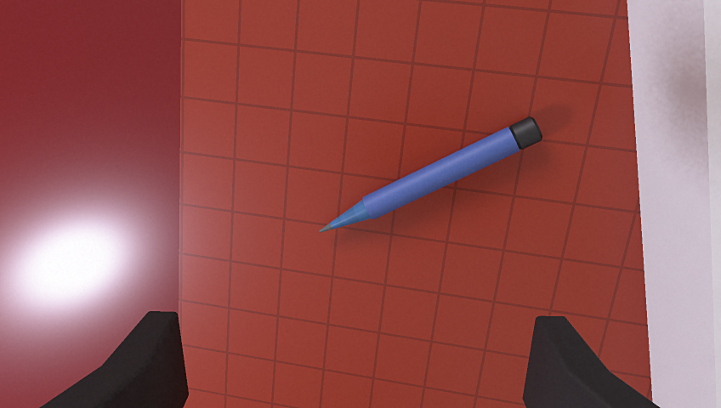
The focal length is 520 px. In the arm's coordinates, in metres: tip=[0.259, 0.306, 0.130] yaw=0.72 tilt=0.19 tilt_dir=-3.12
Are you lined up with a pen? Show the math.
Pen: at (442, 172)
Spot straight below the gripper: (394, 223)
Error right in the picture ≈ 0.018 m
Error up in the picture ≈ 0.024 m
Picture right, in the arm's axes = (cos(yaw), sin(yaw)) = (cos(0.72), sin(0.72)) = (0.752, 0.659)
Picture up, in the arm's axes = (-sin(yaw), cos(yaw)) = (-0.659, 0.752)
Move = error right × picture right + error up × picture up = 0.018 × (0.752, 0.659) + 0.024 × (-0.659, 0.752) = (-0.002, 0.030) m
Target = tip + move = (0.259, 0.306) + (-0.002, 0.030) = (0.257, 0.336) m
Length of the move = √((-0.002)² + 0.030²) = 0.030 m
Lined up (within 0.02 m)? 0.030 ≥ 0.02, so no
